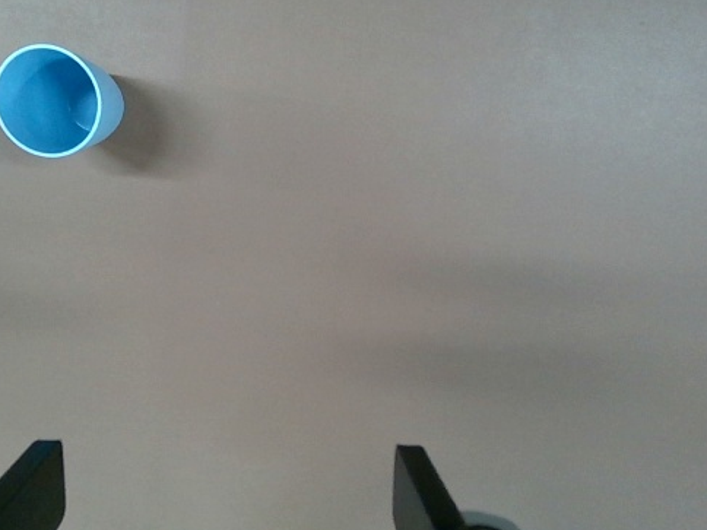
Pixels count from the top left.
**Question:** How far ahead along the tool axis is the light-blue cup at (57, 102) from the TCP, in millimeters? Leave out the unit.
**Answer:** 339

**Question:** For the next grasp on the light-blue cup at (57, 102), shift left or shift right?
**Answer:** left

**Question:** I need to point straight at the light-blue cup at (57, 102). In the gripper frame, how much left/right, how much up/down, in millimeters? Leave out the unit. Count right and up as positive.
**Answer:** -169, 148

